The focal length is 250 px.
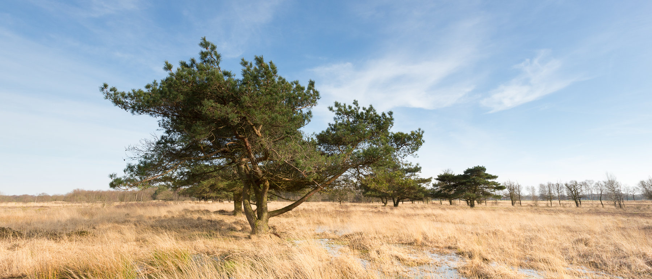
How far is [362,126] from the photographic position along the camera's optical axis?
9.60m

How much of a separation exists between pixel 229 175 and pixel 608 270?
41.6 feet

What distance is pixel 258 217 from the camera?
10242 mm

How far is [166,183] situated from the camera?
34.5 feet

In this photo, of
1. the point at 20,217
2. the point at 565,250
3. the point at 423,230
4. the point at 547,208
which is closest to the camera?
the point at 565,250

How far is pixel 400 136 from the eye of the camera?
32.4ft

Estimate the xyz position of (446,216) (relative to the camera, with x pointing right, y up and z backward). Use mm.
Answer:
(9938, -6340, -20734)

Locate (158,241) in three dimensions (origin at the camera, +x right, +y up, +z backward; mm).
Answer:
(-4765, -2917, -7141)

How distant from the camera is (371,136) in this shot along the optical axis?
34.9 ft

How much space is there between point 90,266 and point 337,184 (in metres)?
8.13

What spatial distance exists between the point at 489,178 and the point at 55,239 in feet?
139

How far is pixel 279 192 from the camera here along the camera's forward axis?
12883 mm

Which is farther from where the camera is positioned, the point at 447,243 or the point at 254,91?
the point at 447,243

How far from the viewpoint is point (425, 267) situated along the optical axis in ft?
19.1

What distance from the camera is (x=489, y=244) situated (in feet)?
28.0

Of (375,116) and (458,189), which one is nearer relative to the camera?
(375,116)

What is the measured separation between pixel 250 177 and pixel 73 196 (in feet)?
343

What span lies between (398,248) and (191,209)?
21626mm

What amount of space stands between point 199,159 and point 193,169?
180 centimetres

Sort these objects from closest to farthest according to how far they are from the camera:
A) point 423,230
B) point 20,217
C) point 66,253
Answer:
point 66,253, point 423,230, point 20,217

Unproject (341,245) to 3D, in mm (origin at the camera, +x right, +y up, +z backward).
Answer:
(542, -3657, -8617)

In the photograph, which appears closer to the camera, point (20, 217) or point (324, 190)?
point (324, 190)

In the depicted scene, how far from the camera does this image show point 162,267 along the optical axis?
5035 millimetres
